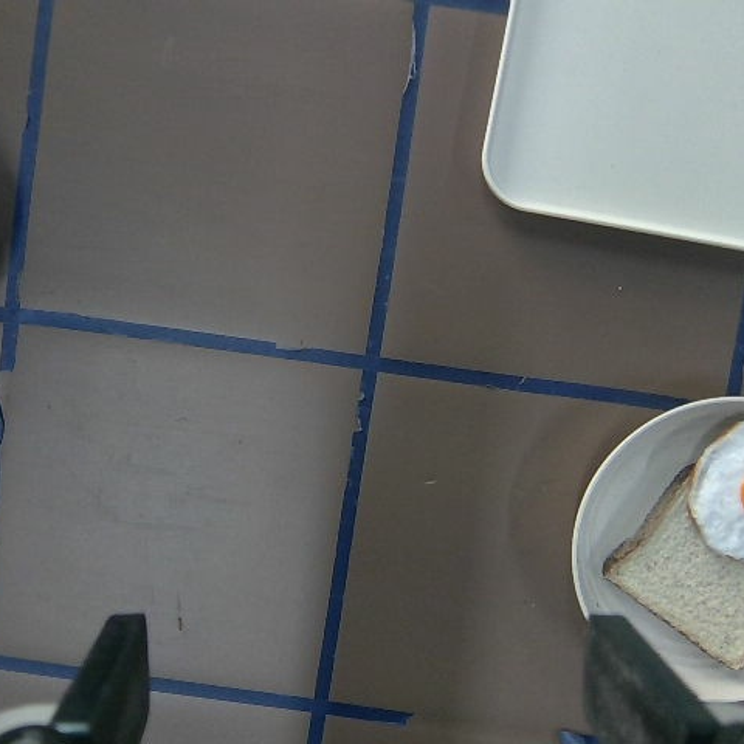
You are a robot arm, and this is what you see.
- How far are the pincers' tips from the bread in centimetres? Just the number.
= 41.2
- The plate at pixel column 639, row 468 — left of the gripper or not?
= no
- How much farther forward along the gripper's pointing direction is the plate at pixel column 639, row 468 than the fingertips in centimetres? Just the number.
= 31.0
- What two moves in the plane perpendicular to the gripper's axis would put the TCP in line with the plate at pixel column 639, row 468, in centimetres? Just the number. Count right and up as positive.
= (20.4, -3.9)
